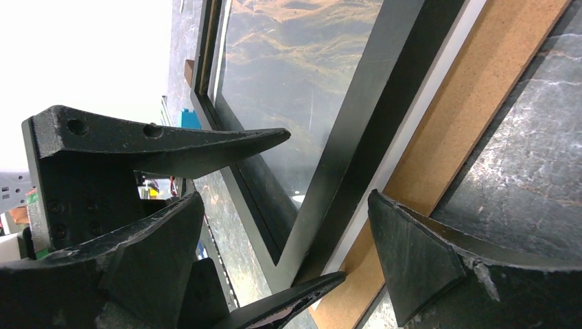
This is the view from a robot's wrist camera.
Input: Which is nearer to the fingertips of the gripper, the brown board near <514, 24> or the blue block?
Output: the brown board
